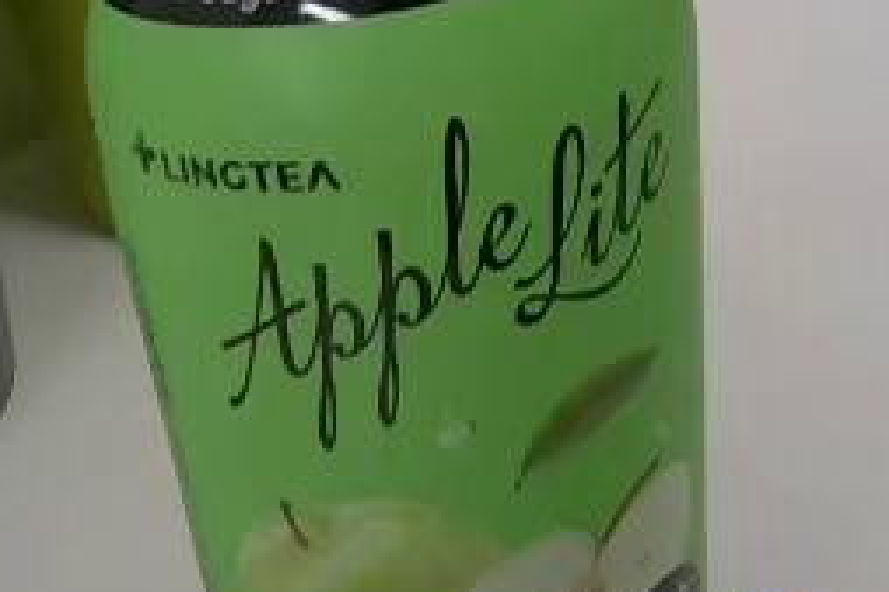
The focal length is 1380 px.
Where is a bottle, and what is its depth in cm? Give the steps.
Pixel: (411, 464)
Opposite edges: (141, 325), (697, 198)
Size in pixels = sqrt((697 - 141)^2 + (325 - 198)^2) = 570 px
Real size: about 5.9 cm
Depth = focal length * real size / size in pixels = 1380 * 5.9 / 570 = 14.3 cm
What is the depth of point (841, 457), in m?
0.302
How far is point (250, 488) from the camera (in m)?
0.145
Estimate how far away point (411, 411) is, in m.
0.132
